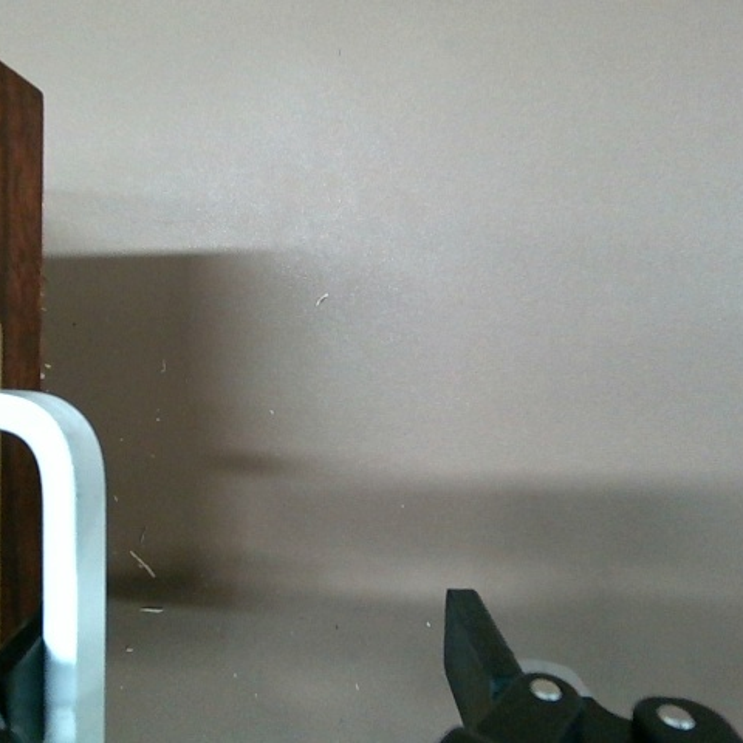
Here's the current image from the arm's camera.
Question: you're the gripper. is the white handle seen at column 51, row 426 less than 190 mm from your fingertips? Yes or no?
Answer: yes

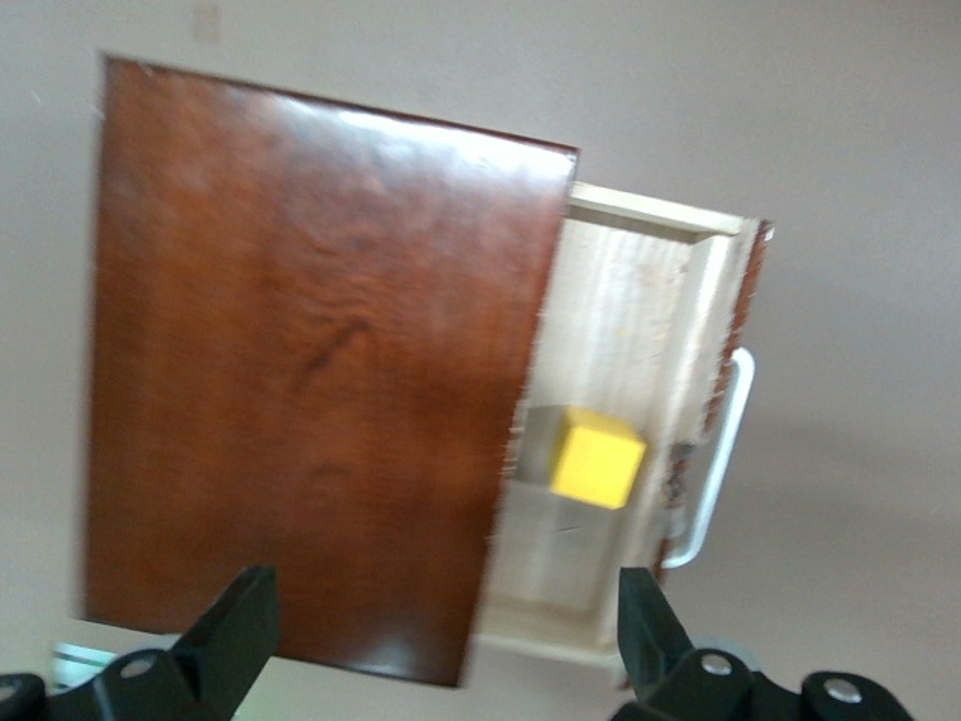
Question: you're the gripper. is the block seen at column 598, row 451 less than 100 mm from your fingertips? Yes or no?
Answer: no

